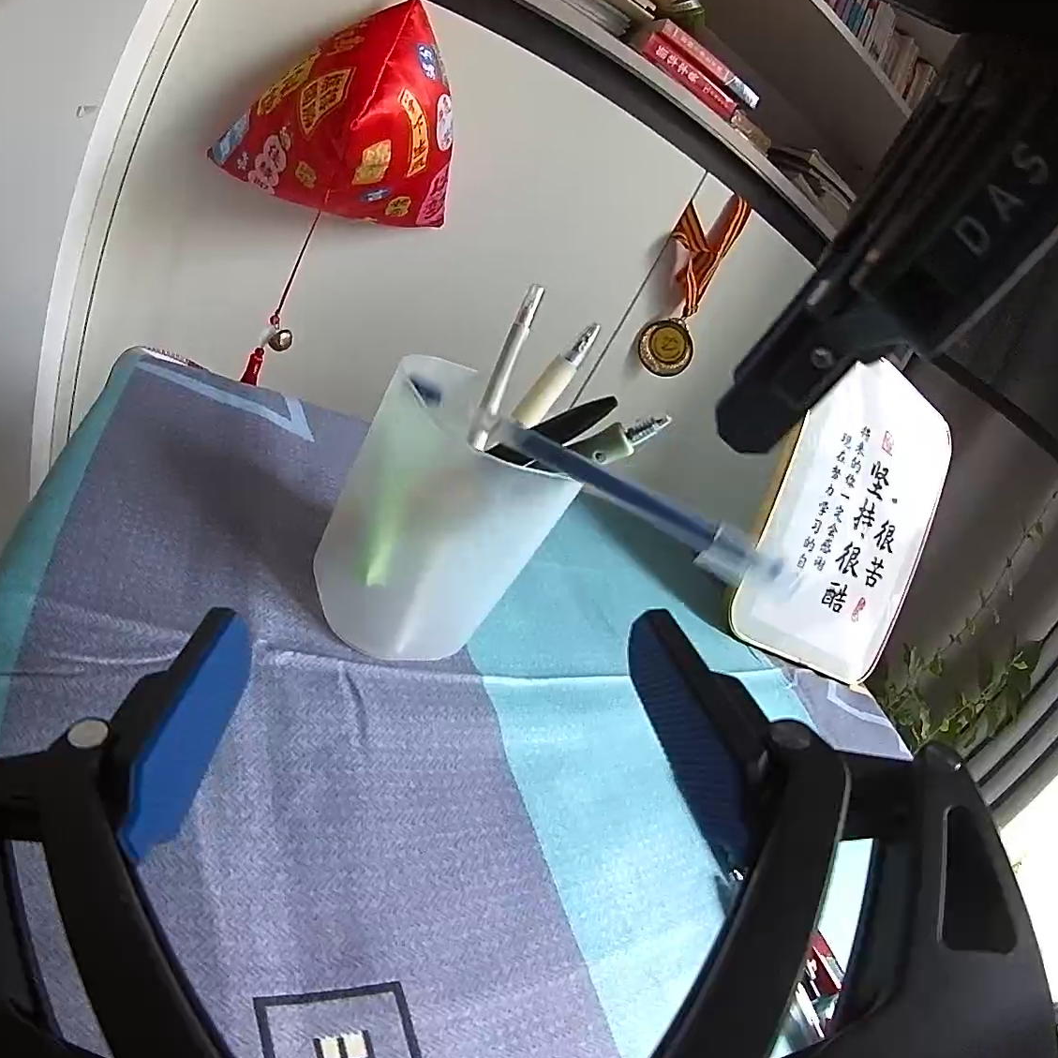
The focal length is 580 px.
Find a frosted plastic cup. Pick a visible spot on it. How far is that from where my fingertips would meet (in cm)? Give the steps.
Where the fingertips would meet: at (446, 614), depth: about 13.1 cm
Frosted plastic cup: at (436, 523), depth: about 17.7 cm
Ahead = object depth - fingertip depth = 17.7 - 13.1 = 4.6 cm
Right of the fingertips: about -0.3 cm
Down from the fingertips: about -1.7 cm
Straight-line distance = sqrt(ahead^2 + right^2 + down^2) = sqrt(4.6^2 + (-0.3)^2 + (-1.7)^2) = 4.9 cm
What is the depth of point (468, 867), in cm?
14.4
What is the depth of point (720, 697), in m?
0.080
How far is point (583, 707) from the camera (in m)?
0.229
